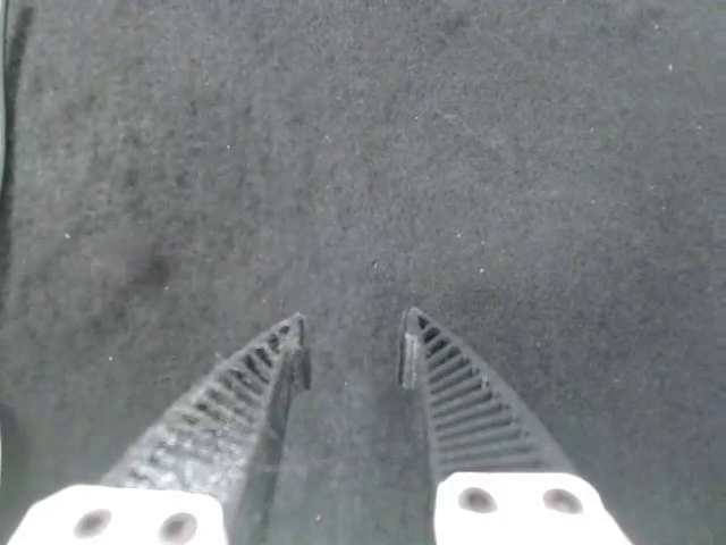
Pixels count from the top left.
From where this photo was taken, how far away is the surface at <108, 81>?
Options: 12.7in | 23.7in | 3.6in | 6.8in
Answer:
6.8in
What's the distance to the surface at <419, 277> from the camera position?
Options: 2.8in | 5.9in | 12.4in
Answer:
5.9in
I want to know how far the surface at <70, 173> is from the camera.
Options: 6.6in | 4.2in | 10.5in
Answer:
6.6in
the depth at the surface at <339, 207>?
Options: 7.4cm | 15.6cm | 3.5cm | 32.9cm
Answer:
15.6cm
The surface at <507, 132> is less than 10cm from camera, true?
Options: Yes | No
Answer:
No
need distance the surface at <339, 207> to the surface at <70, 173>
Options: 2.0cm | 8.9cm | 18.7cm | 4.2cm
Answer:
8.9cm
